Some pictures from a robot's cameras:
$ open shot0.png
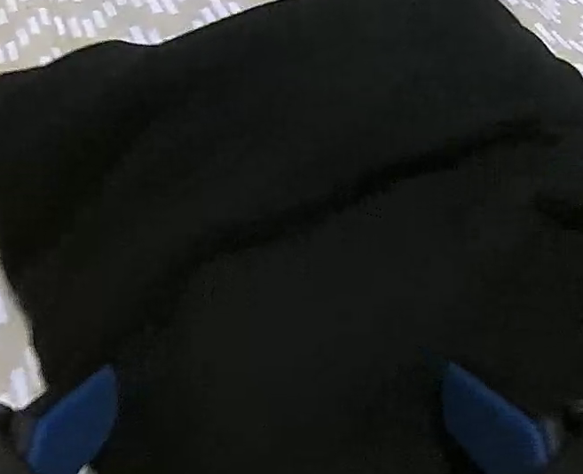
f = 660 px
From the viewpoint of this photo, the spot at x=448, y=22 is 214 mm away.
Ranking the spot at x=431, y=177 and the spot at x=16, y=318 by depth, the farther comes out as the spot at x=16, y=318.
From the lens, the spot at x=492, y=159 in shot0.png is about 179 mm away.
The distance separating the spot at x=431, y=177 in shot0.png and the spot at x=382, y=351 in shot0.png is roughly 55 mm.
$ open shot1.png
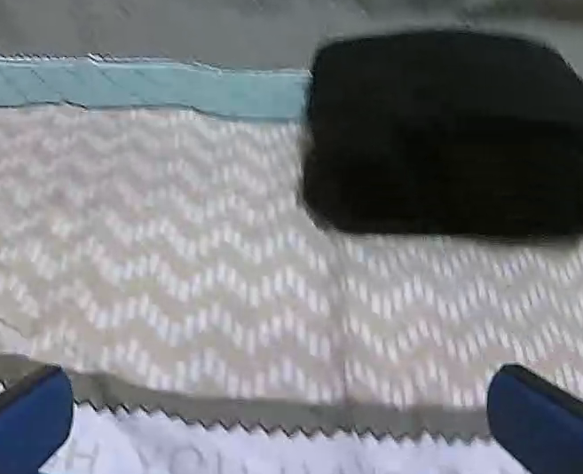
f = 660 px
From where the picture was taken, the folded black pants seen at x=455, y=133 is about 417 mm away.
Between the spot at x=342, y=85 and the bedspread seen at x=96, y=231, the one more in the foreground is the bedspread seen at x=96, y=231.
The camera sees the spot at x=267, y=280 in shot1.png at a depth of 391 mm.
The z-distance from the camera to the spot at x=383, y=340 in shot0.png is 150 mm.
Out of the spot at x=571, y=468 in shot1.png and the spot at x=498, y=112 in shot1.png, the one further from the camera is the spot at x=498, y=112 in shot1.png.
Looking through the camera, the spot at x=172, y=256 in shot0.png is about 168 mm away.
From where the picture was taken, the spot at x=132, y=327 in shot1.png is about 351 mm away.
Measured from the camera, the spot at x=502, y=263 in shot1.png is 419 mm away.
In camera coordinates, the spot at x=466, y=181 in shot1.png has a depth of 415 mm.
